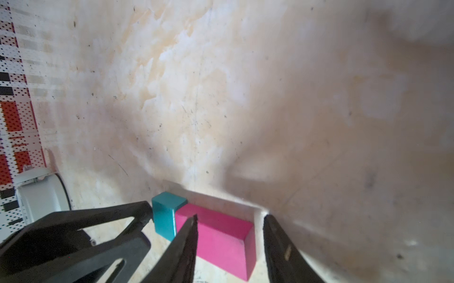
**In this image, is the magenta block @ (x=221, y=240) less than 3 cm from the tips of the fingers?
[1] No
[2] Yes**
[2]

